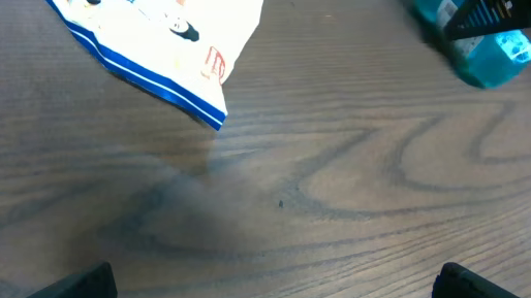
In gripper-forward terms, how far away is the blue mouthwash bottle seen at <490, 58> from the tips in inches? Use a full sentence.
For the fingertips to be even with the blue mouthwash bottle seen at <490, 58>, the arm must advance 10.2 inches.

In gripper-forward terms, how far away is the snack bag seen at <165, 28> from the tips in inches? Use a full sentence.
For the fingertips to be even with the snack bag seen at <165, 28>, the arm must advance 5.2 inches.

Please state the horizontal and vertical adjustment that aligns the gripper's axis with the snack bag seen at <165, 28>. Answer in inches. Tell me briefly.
Move 2.4 inches to the left and 2.3 inches up.

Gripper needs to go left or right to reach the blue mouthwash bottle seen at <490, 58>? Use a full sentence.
To bring the tool in line with the blue mouthwash bottle seen at <490, 58>, nudge it right.

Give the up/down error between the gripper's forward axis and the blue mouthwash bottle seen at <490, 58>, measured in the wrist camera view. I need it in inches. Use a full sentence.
On the wrist cam picture, the blue mouthwash bottle seen at <490, 58> is away from where the fingers aim, vertically, by 0.9 inches up.

